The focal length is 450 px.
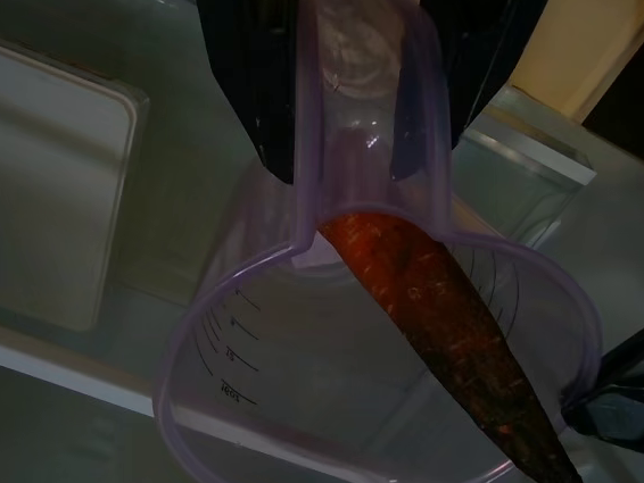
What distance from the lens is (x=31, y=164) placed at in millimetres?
291

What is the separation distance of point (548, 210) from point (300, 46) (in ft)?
1.08

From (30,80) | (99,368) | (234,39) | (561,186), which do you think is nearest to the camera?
(234,39)

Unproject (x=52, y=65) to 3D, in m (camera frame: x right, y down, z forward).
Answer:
(-0.165, -0.108, 0.269)

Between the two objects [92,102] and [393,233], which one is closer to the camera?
[393,233]

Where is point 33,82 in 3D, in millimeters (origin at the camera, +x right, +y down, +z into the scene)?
(-176, -97, 267)

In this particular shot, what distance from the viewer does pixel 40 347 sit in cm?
15.5

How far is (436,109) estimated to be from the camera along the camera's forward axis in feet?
0.25

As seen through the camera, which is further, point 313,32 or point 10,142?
point 10,142

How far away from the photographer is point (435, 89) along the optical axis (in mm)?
76

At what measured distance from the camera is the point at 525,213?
358mm

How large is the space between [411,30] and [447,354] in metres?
0.06

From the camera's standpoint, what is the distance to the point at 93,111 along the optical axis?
0.28m

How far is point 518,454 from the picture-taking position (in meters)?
0.09

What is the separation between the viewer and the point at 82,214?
1.017 ft

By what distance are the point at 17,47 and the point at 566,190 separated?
377 millimetres

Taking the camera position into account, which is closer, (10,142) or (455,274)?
(455,274)

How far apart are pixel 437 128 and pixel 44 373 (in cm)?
15.2

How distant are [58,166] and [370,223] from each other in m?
0.28

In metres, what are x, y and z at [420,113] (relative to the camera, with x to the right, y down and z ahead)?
(0.017, -0.022, 0.077)

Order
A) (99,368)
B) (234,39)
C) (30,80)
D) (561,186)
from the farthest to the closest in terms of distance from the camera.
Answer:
(561,186) → (30,80) → (99,368) → (234,39)

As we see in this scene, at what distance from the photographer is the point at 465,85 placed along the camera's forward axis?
0.245 ft

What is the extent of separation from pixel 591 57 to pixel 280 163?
0.61 meters
